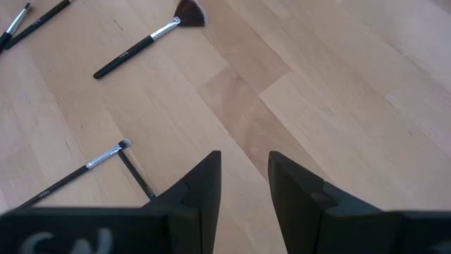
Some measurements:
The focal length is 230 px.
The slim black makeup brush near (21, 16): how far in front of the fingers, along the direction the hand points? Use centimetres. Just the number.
25.2

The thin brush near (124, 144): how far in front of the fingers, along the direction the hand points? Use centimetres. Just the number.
12.5

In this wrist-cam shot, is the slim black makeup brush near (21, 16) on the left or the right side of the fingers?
left

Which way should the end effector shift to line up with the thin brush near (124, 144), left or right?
left

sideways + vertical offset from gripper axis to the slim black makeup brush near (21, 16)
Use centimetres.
29.0 left, then 8.9 up

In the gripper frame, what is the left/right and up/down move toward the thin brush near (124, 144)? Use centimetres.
11.6 left, then 4.5 down

